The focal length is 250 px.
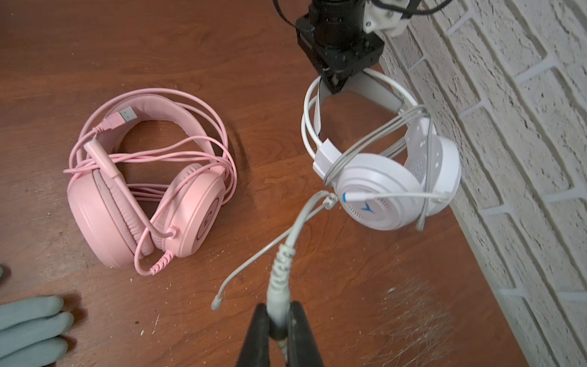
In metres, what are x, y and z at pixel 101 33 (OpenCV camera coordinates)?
(-0.302, -0.220, 0.366)

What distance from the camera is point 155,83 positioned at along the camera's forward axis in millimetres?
373

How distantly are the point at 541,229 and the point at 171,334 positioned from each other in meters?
0.57

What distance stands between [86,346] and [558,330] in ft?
2.27

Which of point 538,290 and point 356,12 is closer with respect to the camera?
point 356,12

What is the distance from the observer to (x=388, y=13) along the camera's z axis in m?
0.30

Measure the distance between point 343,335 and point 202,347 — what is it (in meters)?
0.19

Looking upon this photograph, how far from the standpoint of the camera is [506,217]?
475mm

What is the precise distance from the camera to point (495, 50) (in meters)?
0.43

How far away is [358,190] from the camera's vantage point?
11.03 inches

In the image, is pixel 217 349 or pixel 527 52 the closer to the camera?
pixel 217 349

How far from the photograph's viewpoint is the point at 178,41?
408mm

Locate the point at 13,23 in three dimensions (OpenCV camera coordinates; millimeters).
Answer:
(-403, -216, 325)

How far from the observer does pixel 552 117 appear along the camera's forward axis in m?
0.39

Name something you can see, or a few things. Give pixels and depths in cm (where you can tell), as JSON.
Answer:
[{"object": "pink headphones", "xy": [151, 204]}, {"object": "thin grey strand", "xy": [244, 265]}, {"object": "white earcup", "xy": [380, 187], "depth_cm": 26.6}, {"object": "brick back wall", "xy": [534, 150], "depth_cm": 42.0}]

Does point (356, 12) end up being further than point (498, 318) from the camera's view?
No

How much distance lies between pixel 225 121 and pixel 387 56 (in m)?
0.42

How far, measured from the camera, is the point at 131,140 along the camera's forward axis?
13.33 inches
